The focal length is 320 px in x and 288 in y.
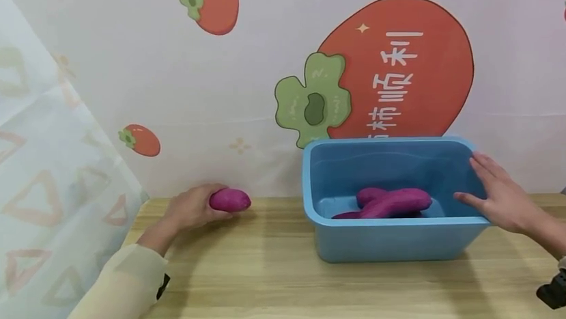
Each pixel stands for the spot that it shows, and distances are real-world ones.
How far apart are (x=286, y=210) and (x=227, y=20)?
0.441 m

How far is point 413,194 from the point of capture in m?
0.593

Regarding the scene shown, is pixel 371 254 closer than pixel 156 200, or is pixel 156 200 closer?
pixel 371 254

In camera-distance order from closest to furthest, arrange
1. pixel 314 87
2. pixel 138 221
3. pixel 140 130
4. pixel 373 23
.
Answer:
pixel 373 23, pixel 314 87, pixel 140 130, pixel 138 221

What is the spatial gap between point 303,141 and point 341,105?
0.114 metres

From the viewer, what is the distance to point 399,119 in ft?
1.938

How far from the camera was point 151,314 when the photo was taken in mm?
567

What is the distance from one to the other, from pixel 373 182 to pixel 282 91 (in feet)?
1.057

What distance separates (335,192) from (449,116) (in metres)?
0.302

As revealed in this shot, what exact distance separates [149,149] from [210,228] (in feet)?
0.733

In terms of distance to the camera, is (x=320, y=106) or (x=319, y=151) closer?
(x=320, y=106)

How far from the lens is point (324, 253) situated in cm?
59.1

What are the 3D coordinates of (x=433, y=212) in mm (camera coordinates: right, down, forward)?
(336, 131, 680)

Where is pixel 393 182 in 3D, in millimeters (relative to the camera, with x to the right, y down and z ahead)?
(247, 56, 689)

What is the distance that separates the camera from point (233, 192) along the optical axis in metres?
0.649

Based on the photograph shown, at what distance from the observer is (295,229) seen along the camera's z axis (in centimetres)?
67.1

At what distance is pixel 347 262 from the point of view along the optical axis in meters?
0.600

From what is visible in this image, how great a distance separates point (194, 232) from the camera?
707mm

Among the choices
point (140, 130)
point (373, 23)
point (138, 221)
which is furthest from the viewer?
point (138, 221)

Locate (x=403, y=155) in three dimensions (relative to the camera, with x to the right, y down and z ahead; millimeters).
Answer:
(250, -10, 640)

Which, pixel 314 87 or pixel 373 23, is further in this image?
pixel 314 87

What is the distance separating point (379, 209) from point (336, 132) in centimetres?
18.4

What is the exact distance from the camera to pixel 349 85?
534 millimetres
